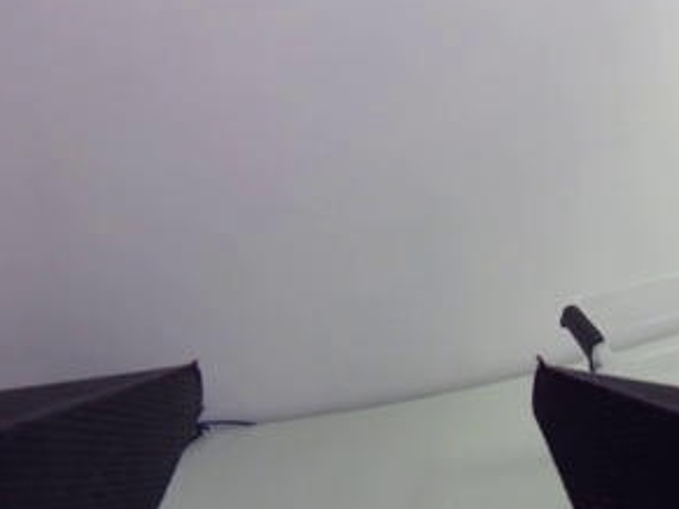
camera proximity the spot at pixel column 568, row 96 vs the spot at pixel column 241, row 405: spot at pixel column 568, row 96
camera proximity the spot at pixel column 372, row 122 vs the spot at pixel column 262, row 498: spot at pixel column 262, row 498
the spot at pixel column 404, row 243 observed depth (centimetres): 76.5
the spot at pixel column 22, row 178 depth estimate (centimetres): 81.9
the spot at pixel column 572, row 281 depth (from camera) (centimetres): 74.4
